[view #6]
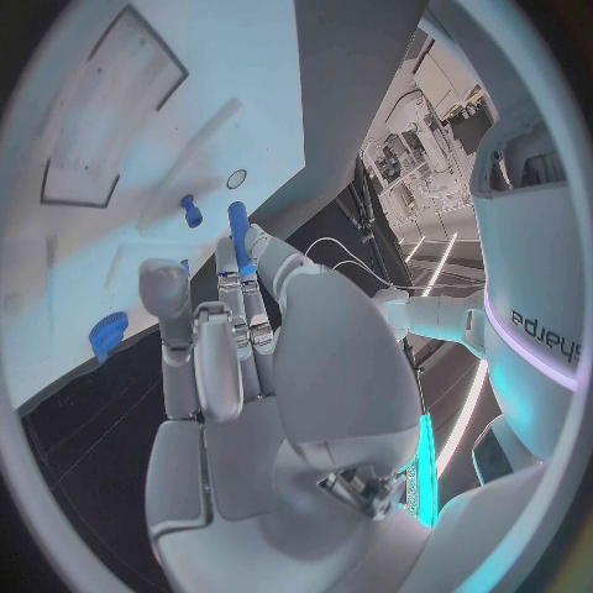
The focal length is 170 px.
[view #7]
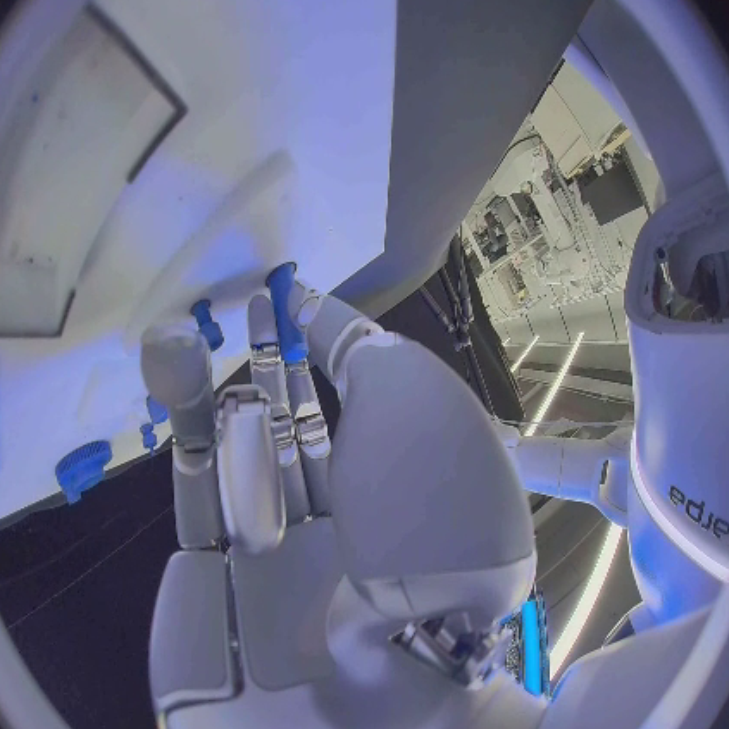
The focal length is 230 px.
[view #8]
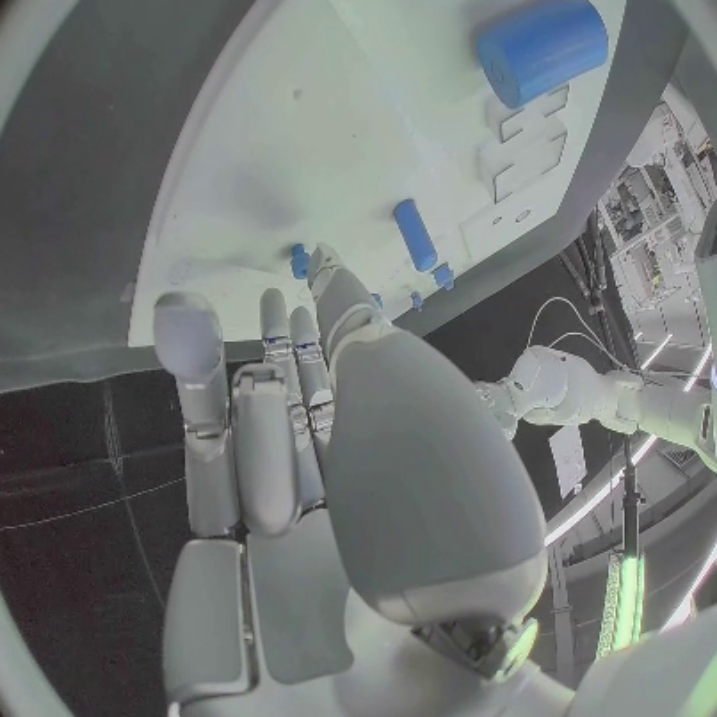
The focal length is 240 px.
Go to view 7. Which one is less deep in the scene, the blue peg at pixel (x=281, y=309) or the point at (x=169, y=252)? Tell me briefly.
The point at (x=169, y=252).
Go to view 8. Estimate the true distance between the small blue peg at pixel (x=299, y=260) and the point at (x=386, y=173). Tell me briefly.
roughly 2.7 in
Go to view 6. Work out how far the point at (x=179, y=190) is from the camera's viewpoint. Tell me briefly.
Around 4.0 in.
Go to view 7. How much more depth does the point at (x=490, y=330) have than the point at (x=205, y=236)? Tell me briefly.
54.2 in farther.
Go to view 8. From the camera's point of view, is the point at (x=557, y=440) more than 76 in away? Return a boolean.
false
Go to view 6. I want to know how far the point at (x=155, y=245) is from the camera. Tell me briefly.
It's 4.9 in away.
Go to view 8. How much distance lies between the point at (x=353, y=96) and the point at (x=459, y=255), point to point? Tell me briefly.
Close to 9.3 in.
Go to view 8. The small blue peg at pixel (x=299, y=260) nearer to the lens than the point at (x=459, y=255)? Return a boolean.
true
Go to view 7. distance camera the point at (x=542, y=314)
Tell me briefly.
Looks like 139.5 in.
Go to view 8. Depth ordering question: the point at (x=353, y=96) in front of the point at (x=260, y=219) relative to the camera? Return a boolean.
true
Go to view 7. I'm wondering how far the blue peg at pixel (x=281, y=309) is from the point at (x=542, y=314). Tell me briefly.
I'd say 189.6 in.
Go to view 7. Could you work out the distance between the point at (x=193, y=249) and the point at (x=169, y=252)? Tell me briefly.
Roughly 0.4 in in a straight line.
